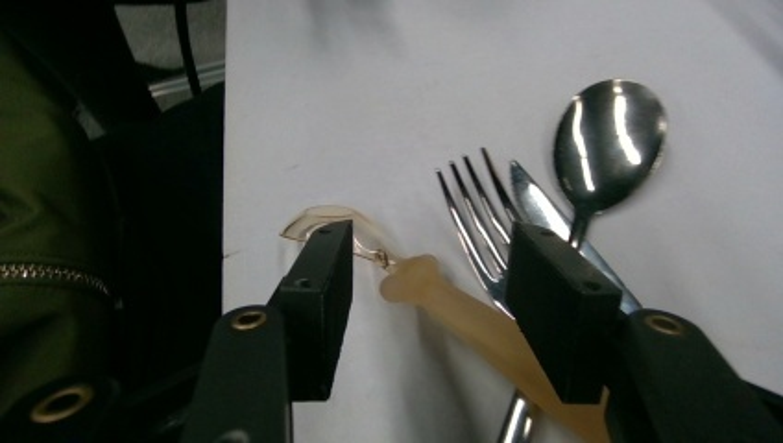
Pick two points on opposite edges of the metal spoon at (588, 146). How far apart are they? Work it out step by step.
True span ~ 3.5 cm
Endpoints: (562, 120), (633, 190)
Apparent span = sqrt((633 - 562)**2 + (190 - 120)**2) = 100 px
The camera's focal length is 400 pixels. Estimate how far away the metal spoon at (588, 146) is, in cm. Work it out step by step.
Depth = focal length * true span / apparent span = 400 * 3.5 / 100 = 14.0 cm
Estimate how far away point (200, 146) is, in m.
0.246
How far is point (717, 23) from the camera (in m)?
0.177
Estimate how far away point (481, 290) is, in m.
0.135
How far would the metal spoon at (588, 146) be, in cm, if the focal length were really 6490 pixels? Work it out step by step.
Depth = focal length * true span / apparent span = 6490 * 3.5 / 100 = 227.2 cm
